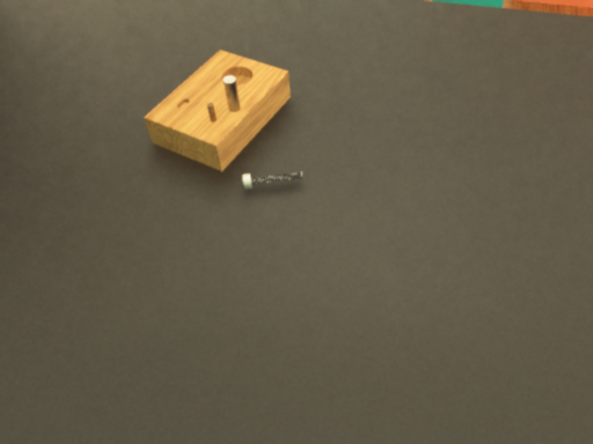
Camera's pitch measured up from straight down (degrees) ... 39 deg
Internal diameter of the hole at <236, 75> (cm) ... 2.7 cm
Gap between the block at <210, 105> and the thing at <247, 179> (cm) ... 2.2 cm
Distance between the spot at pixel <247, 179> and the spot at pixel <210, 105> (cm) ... 6.3 cm
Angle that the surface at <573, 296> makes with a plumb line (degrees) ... 90 deg
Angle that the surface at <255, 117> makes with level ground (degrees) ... 90 deg
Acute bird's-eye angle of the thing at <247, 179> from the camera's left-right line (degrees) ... 6 deg
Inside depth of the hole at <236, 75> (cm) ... 0.9 cm
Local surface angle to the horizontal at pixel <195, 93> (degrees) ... 0 deg
